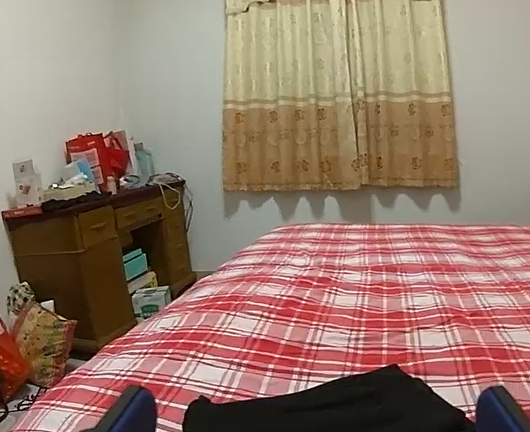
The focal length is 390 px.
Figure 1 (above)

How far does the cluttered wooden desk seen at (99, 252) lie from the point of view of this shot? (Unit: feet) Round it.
Relative to the camera, the cluttered wooden desk seen at (99, 252) sits at a depth of 6 feet.
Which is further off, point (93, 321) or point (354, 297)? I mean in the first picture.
Between point (93, 321) and point (354, 297), the greater distance from the camera belongs to point (93, 321).
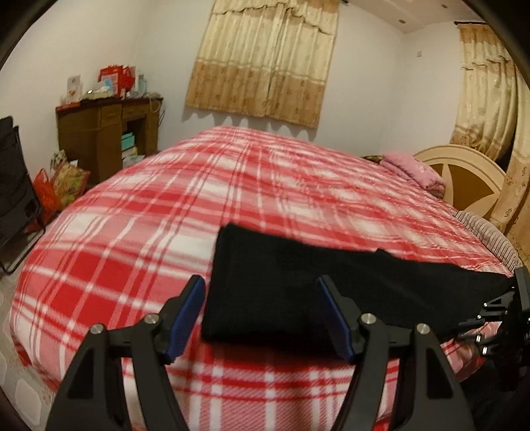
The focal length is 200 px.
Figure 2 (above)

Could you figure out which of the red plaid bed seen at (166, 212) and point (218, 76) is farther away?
Of the red plaid bed seen at (166, 212) and point (218, 76), the camera is farther from point (218, 76).
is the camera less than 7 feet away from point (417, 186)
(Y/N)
Y
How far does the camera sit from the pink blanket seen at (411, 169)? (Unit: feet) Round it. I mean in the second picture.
The distance between the camera and the pink blanket seen at (411, 169) comes out to 4 feet.
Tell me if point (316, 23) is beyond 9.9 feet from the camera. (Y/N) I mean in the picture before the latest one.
N
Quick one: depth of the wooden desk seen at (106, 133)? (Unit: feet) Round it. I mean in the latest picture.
From the lens, the wooden desk seen at (106, 133) is about 4 feet away.
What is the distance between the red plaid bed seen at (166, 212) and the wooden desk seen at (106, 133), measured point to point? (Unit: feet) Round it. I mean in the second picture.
From the red plaid bed seen at (166, 212) to the wooden desk seen at (106, 133) it is 5 feet.
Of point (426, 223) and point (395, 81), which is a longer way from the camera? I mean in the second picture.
For point (426, 223) versus point (395, 81), the deeper object is point (395, 81).
